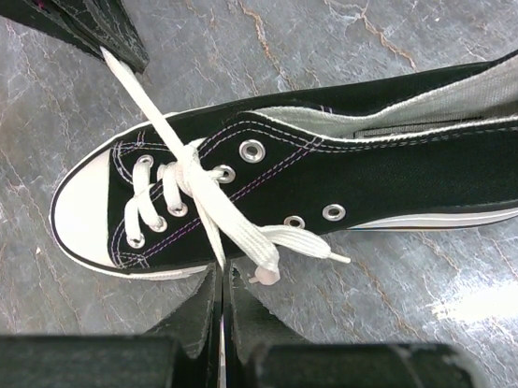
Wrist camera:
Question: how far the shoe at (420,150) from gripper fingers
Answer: 0.084 m

